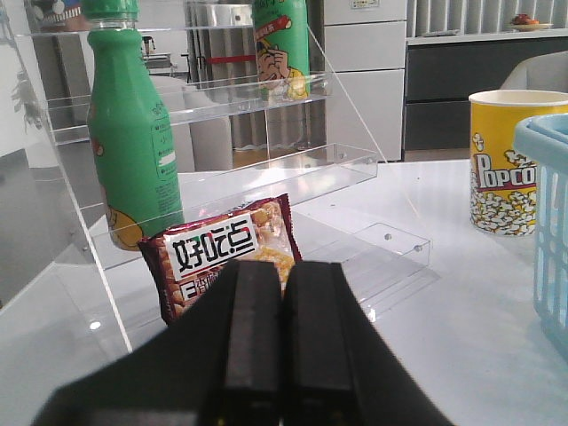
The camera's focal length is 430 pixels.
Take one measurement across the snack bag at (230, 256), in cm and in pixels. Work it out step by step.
Physical size ~ 13.0 cm
Edges: (154, 280), (292, 238)
Size in the image = sqrt((292 - 154)**2 + (280 - 238)**2) = 144 px
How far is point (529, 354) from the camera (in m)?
0.375
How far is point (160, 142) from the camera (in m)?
0.360
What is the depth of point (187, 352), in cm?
7.3
